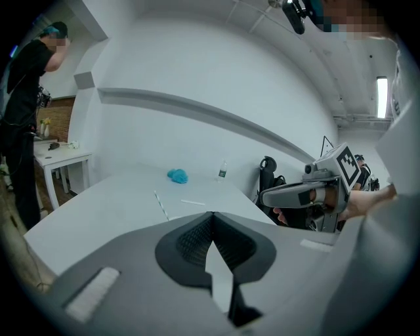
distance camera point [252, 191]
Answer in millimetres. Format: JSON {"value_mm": 1473}
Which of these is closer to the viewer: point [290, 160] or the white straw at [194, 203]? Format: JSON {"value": "white straw at [194, 203]"}
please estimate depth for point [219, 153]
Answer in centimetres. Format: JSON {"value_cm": 120.6}
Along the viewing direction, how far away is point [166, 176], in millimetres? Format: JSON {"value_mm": 749}
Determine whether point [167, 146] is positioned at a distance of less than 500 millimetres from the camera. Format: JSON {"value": false}
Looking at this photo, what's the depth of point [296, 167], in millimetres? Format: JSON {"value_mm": 1647}
